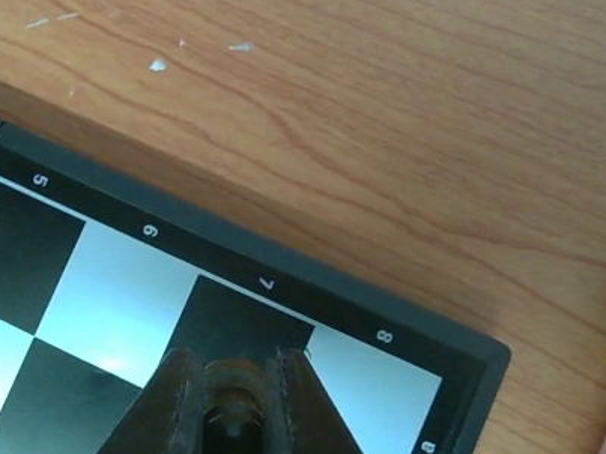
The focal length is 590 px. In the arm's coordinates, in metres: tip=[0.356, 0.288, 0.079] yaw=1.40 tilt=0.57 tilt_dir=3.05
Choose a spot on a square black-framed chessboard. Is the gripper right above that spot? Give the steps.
Square black-framed chessboard: pixel (125, 220)
Spot straight below the gripper: (238, 383)
Offset right in the image ≈ -0.031 m
Offset up in the image ≈ 0.028 m
Image right, in the arm's axes = (cos(yaw), sin(yaw)) = (cos(1.40), sin(1.40)) = (0.170, 0.985)
Image up, in the arm's axes = (-sin(yaw), cos(yaw)) = (-0.985, 0.170)
Move = offset right · image right + offset up · image up = -0.031 · (0.170, 0.985) + 0.028 · (-0.985, 0.170) = (-0.033, -0.026) m
Goal = tip + move = (0.356, 0.288) + (-0.033, -0.026) = (0.323, 0.262) m
Length of the move = √((-0.033)² + (-0.026)²) = 0.042 m
Lined up (within 0.02 m)? 0.042 ≥ 0.02, so no
